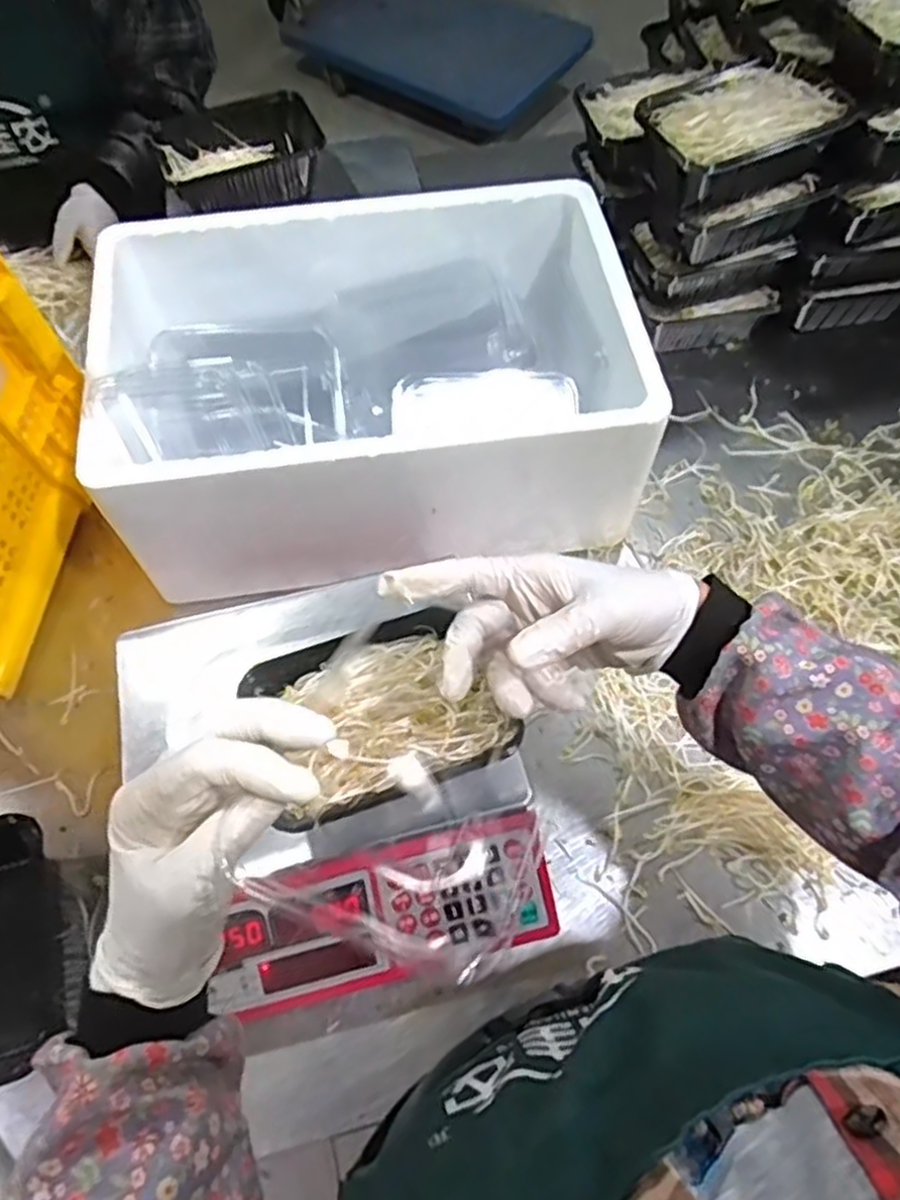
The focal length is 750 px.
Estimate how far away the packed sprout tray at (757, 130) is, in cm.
72.1
